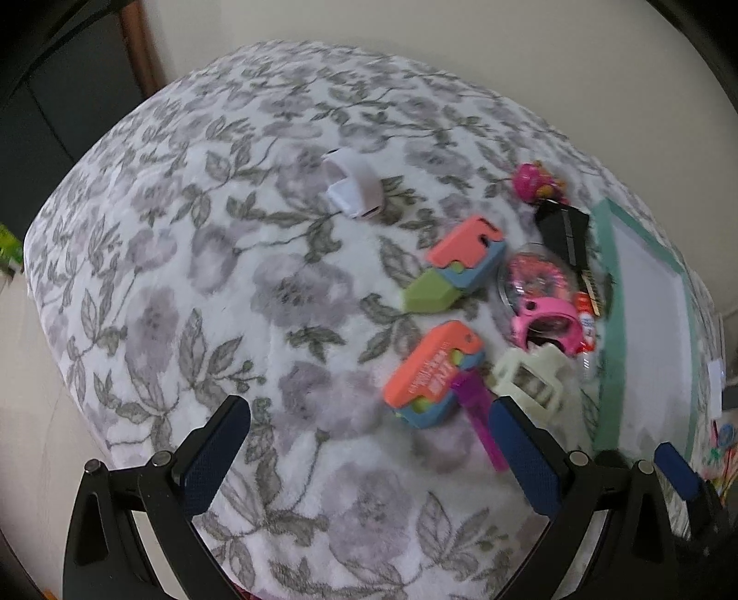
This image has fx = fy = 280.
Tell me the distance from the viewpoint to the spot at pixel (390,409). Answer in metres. 0.171 metres
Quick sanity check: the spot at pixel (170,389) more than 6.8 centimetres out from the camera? yes
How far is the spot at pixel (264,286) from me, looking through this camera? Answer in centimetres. 19.1 centimetres
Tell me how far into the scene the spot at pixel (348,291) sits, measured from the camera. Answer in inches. 7.7 inches
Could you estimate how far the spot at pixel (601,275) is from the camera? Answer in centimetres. 22.5 centimetres
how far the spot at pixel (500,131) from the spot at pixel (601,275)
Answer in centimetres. 22.5 centimetres
